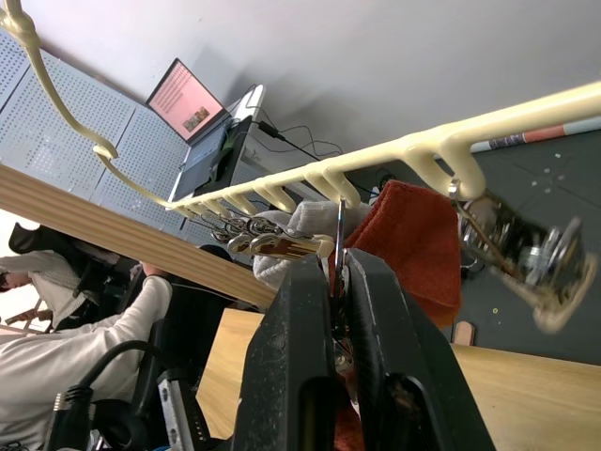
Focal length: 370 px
Operator: How far is the point at (320, 306) from me, looking through this camera?
(A) 7.1 centimetres
(B) 13.9 centimetres
Robot: A
Operator: How far is the point at (208, 23) from me, looking through this camera?
(A) 74.7 centimetres
(B) 107.2 centimetres
(C) 52.1 centimetres
(D) 153.7 centimetres
Robot: B
Operator: How far is the point at (23, 188) from me, looking through this camera?
(A) 41.5 centimetres
(B) 95.3 centimetres
(C) 62.9 centimetres
(D) 144.5 centimetres
Robot: A
Operator: How far is the point at (139, 234) from me, looking through this camera?
(A) 28.2 centimetres
(B) 48.6 centimetres
Robot: B
